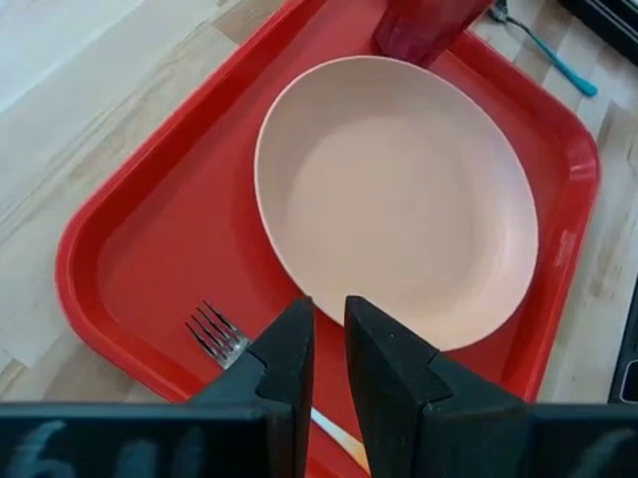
Would pushing the fork near 225,343 away from the handle near 346,440 send it rightward in this image?
A. no B. yes
A.
If the arm carries something sideways from the handle near 346,440 to the fork near 225,343, which direction does it move across the picture, left or right?
A. left B. right
A.
If this image loads line by line from the bottom up, which of the handle near 346,440 or the fork near 225,343 appears on screen first?
A. the fork B. the handle
B.
